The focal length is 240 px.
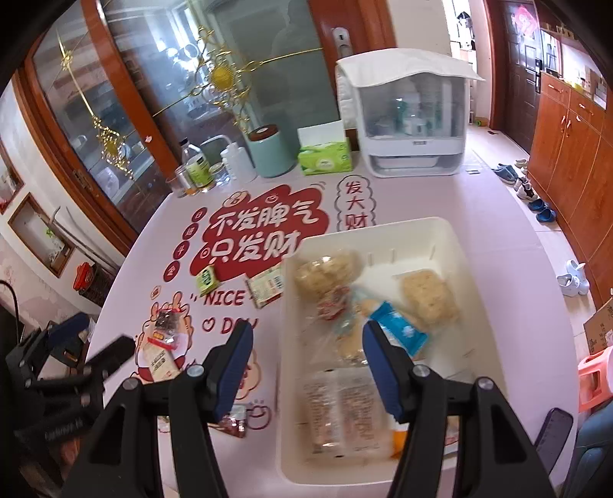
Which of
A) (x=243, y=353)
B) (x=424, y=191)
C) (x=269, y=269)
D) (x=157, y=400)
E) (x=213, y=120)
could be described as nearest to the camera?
(x=157, y=400)

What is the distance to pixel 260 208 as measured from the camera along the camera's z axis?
559mm

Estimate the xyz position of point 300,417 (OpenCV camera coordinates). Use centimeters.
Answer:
(-0.8, 17.5, 22.5)

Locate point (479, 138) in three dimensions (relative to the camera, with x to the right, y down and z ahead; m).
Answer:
(1.897, -1.381, 1.788)

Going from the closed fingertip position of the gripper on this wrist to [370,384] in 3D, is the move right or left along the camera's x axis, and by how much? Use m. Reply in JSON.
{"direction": "right", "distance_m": 0.068}

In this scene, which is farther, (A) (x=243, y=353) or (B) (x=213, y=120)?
(B) (x=213, y=120)

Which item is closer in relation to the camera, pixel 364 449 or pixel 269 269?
pixel 364 449

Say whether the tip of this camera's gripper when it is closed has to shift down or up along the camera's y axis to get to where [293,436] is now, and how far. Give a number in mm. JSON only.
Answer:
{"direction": "down", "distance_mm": 152}

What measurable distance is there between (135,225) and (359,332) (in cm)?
141.7

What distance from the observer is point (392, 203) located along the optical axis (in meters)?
0.457

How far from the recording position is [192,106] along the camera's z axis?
0.552 metres

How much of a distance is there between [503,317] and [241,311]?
0.439 m

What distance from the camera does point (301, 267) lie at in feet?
1.129

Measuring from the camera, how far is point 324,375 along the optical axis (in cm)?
24.8

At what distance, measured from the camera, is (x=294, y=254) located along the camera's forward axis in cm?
34.5

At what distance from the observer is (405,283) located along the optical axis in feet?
1.017

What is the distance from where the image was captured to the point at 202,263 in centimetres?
49.5

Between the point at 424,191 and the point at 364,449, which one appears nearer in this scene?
the point at 364,449

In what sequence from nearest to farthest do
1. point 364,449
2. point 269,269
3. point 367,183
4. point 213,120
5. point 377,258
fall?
1. point 364,449
2. point 377,258
3. point 269,269
4. point 367,183
5. point 213,120

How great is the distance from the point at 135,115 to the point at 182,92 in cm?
20.5

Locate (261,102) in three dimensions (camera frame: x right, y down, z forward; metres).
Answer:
(-0.134, -0.470, 0.556)

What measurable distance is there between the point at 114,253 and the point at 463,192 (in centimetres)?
186.4

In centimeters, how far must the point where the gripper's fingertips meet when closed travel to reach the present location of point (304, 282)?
20.4

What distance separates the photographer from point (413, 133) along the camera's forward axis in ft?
1.314

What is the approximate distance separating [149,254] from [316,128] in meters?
0.599

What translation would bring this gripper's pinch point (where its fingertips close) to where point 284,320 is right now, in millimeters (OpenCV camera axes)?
(-28, 31, 139)

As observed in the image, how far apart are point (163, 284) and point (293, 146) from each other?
0.539 meters
